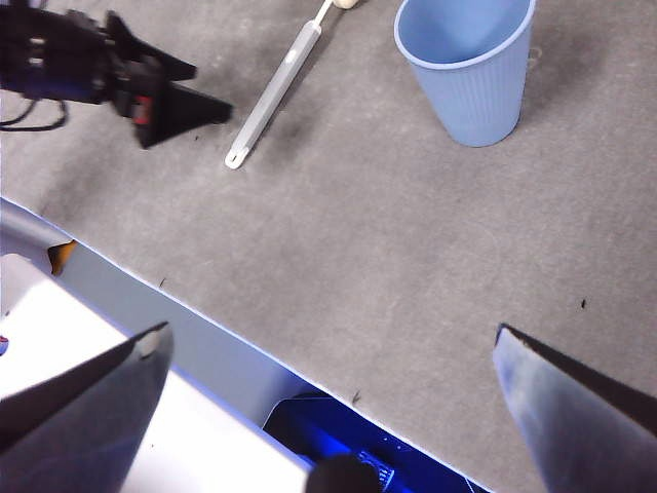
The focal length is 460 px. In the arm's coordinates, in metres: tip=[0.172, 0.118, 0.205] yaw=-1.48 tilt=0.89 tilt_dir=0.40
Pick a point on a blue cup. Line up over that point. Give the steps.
Blue cup: at (466, 46)
Where the gripper would land: (438, 415)
Error right in the picture ~ 0.051 m
Error up in the picture ~ 0.250 m
Picture right, in the arm's axes = (cos(yaw), sin(yaw)) = (cos(-1.48), sin(-1.48)) = (0.091, -0.996)
Picture up, in the arm's axes = (-sin(yaw), cos(yaw)) = (0.996, 0.091)
Move = error right * picture right + error up * picture up = 0.051 * (0.091, -0.996) + 0.250 * (0.996, 0.091) = (0.254, -0.028) m
Target = tip + move = (0.172, 0.118) + (0.254, -0.028) = (0.426, 0.090) m
Distance to move = sqrt(0.254**2 + (-0.028)**2) = 0.256 m
Already lined up (within 0.02 m)? 0.256 >= 0.02, so no
